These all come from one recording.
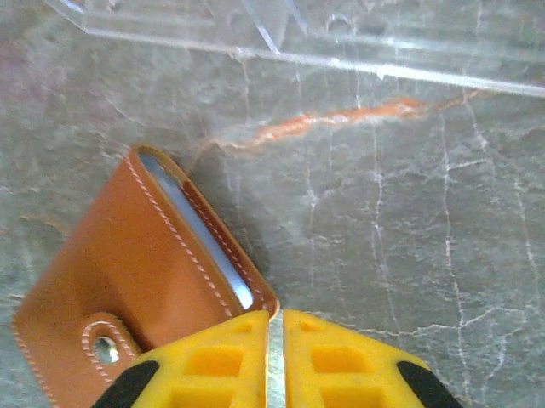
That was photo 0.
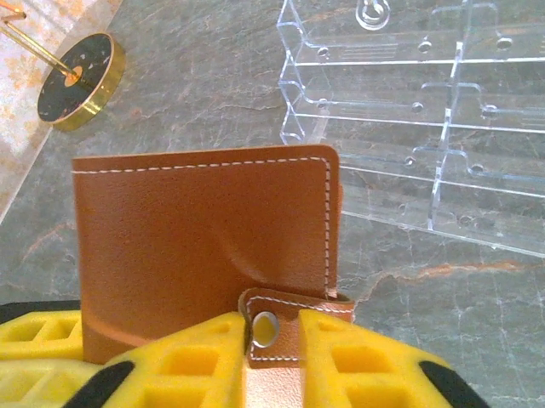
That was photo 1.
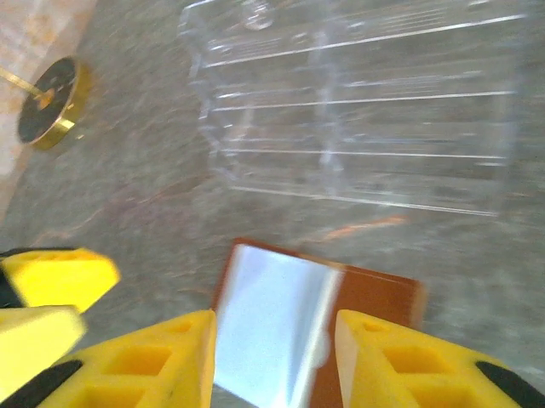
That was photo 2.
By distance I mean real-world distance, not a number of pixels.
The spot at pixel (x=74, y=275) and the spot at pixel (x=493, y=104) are 28 cm apart.
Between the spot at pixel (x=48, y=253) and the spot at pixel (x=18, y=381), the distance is 10 cm.
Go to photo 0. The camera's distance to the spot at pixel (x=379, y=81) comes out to 10 cm.
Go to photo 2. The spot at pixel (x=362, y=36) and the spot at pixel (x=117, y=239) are 30 cm apart.
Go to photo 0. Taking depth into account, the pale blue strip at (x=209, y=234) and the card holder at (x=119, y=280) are 3 cm apart.
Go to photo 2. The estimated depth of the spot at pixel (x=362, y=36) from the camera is 19 cm.
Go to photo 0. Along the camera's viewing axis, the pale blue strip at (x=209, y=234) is 11 cm out.
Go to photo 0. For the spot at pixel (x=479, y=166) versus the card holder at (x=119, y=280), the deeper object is the card holder at (x=119, y=280).
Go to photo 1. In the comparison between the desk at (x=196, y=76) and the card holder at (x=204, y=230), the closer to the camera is the card holder.
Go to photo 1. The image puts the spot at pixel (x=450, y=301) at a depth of 19 cm.
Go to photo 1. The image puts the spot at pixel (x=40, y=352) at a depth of 10 cm.
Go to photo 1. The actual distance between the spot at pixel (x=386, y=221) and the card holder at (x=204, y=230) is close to 17 cm.
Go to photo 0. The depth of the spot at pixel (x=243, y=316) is 8 cm.
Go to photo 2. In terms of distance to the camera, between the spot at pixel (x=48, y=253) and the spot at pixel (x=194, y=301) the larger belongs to the spot at pixel (x=194, y=301).
